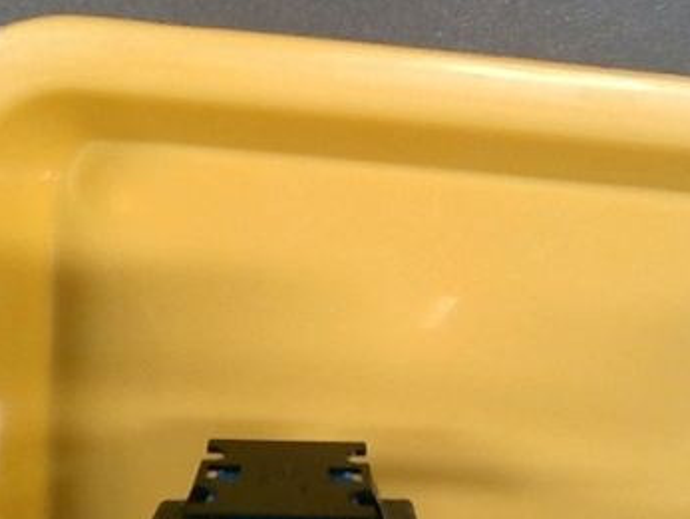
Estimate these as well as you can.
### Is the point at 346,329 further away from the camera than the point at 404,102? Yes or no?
yes

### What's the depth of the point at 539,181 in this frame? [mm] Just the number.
188

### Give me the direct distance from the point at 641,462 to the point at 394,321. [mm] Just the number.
76

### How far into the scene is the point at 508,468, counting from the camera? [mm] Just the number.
199

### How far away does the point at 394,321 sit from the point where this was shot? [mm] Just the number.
192

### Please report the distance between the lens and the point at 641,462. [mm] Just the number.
201

